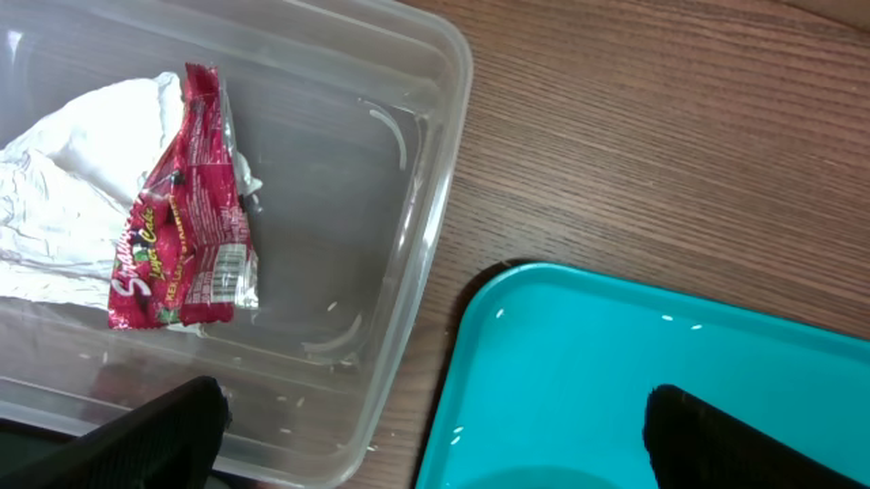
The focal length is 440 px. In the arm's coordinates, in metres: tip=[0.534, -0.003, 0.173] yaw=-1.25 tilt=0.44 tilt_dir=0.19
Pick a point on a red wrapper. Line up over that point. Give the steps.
Red wrapper: pixel (185, 258)
Spot straight below the gripper: (417, 294)
Offset right in the picture ~ -0.119 m
Offset up in the picture ~ 0.023 m
Picture right, in the arm's axes = (cos(yaw), sin(yaw)) = (cos(-1.25), sin(-1.25)) = (0.315, -0.949)
Picture up, in the arm's axes = (-sin(yaw), cos(yaw)) = (0.949, 0.315)
Move = offset right * picture right + offset up * picture up = -0.119 * (0.315, -0.949) + 0.023 * (0.949, 0.315) = (-0.016, 0.120) m
New position = tip + move = (0.534, -0.003) + (-0.016, 0.120) = (0.518, 0.117) m
Length of the move = sqrt((-0.016)**2 + 0.120**2) = 0.121 m
Already lined up (within 0.02 m)? 0.121 >= 0.02, so no
